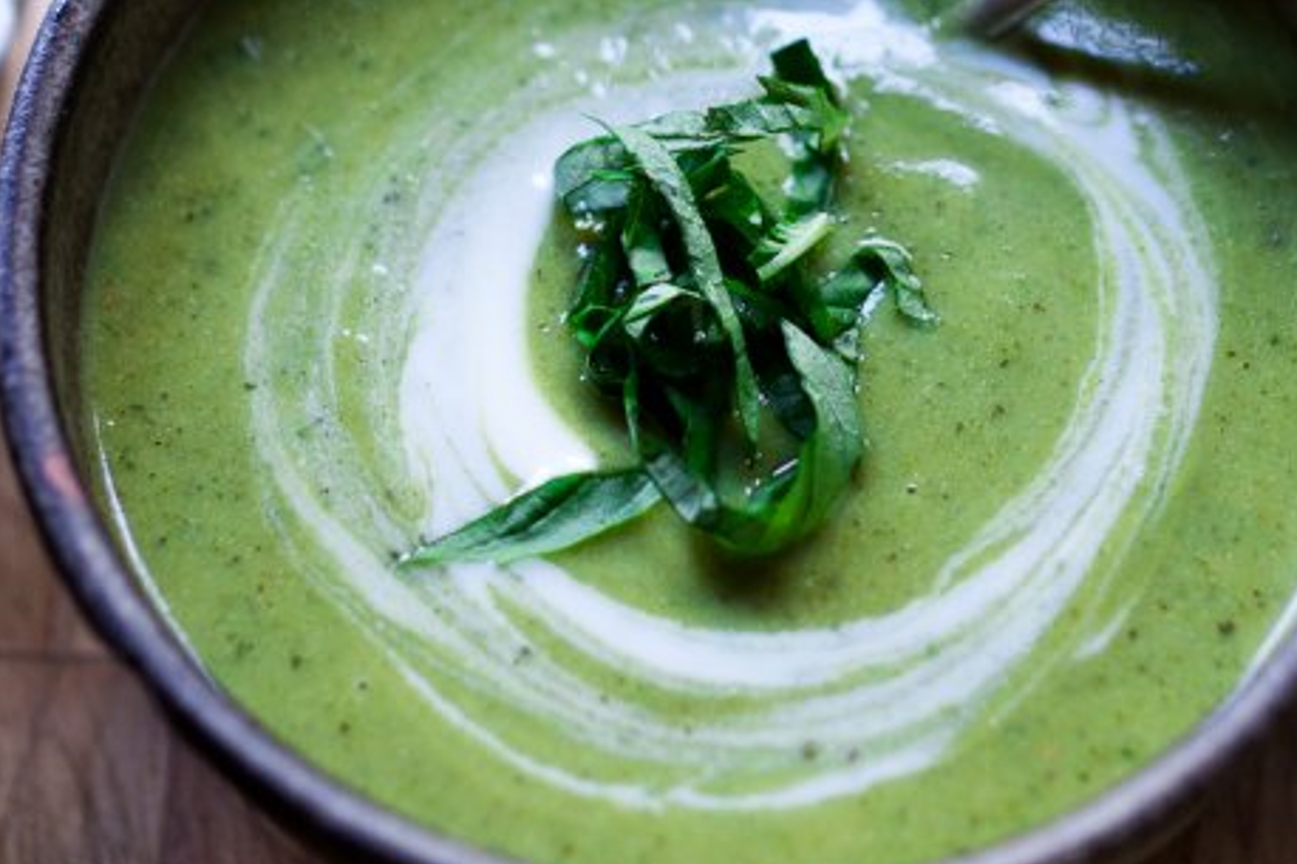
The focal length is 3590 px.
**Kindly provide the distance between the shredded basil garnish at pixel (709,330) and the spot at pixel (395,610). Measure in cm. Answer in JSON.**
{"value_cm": 3.9}

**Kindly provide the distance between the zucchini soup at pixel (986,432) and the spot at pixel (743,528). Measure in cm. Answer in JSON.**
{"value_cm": 2.7}

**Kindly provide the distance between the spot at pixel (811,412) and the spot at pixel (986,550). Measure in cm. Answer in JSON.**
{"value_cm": 2.1}

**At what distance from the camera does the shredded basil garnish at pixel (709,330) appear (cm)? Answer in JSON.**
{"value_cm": 33.9}

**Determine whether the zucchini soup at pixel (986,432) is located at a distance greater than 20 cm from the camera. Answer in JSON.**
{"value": true}

